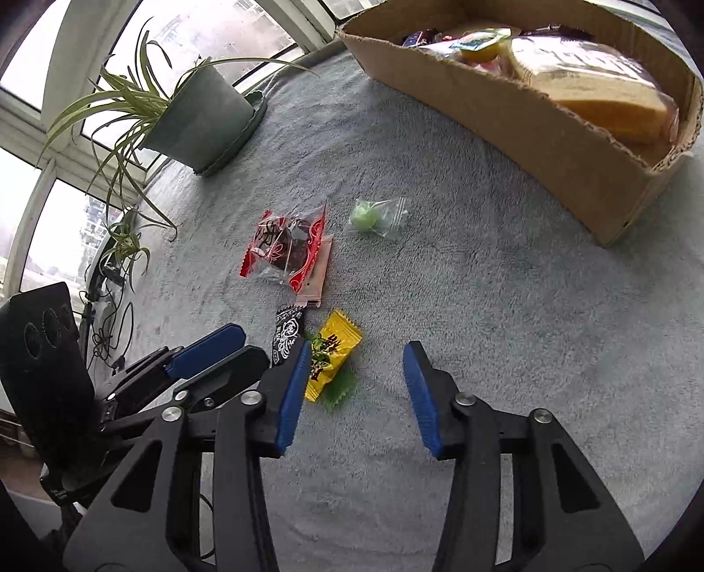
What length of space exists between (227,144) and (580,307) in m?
0.372

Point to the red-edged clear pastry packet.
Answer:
(286, 247)

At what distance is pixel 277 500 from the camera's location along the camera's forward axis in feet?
0.449

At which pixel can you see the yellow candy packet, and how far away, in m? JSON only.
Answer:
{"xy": [332, 352], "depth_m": 0.135}

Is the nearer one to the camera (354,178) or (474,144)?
(474,144)

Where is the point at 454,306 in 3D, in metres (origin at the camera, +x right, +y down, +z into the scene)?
(0.049, 0.013, 0.125)

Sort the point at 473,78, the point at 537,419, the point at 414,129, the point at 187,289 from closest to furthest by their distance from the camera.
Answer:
the point at 537,419 → the point at 473,78 → the point at 414,129 → the point at 187,289

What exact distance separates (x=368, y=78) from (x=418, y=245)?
0.193 meters

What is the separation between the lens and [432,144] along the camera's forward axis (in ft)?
0.511

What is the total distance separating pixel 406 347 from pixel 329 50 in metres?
0.367

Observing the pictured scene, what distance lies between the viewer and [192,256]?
0.276m

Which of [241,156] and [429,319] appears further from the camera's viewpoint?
[241,156]

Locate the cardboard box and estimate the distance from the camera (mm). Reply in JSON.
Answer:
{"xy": [550, 128], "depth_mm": 71}

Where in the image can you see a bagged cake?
(594, 84)

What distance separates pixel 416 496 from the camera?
102 millimetres

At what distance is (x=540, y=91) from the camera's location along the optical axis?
0.202 feet

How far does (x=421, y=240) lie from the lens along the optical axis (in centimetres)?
14.2

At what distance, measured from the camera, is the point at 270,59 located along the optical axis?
212 millimetres

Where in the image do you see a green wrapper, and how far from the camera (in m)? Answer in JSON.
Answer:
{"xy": [339, 390], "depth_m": 0.138}

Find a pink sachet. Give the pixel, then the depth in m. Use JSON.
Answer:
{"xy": [319, 277], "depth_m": 0.164}

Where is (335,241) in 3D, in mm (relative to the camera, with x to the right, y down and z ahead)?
(-11, -24, 171)

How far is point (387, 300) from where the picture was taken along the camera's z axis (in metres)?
0.143

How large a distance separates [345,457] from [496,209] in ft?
0.516
